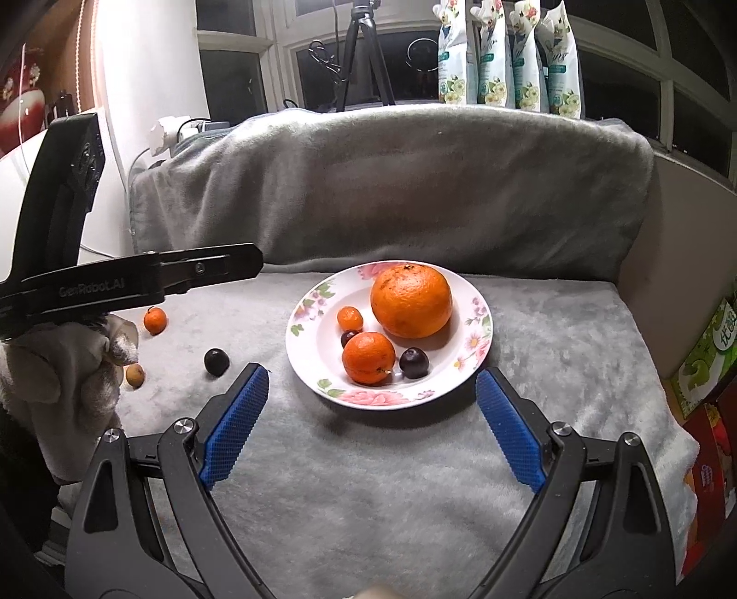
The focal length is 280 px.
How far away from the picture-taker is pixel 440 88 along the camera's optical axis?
14.42 inches

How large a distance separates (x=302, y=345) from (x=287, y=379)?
0.035m

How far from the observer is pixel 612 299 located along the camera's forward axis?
243mm

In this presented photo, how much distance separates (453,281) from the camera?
0.273 m

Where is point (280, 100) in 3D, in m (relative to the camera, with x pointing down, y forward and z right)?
(-0.734, 0.876, -0.347)

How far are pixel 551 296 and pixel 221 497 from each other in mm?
364

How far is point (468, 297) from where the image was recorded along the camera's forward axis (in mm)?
256

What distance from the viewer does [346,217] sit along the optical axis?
325mm

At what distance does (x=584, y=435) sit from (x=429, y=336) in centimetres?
16.4

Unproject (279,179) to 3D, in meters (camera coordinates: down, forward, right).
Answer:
(-0.136, 0.314, -0.110)

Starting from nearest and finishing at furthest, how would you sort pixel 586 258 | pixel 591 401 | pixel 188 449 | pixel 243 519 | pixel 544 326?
1. pixel 188 449
2. pixel 243 519
3. pixel 591 401
4. pixel 544 326
5. pixel 586 258

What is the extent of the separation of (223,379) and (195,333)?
0.098 metres

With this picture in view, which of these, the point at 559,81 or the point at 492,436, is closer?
the point at 492,436

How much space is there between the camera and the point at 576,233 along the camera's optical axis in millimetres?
258

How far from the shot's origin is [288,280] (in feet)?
1.186

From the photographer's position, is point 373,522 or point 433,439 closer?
point 373,522

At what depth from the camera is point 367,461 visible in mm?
167
